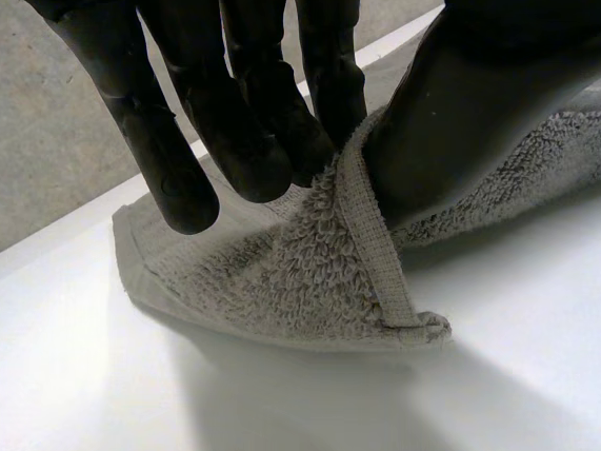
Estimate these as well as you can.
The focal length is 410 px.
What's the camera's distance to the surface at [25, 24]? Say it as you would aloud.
fifty-two centimetres

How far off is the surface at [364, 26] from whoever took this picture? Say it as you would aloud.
seventy-two centimetres

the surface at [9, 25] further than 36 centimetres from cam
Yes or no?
yes

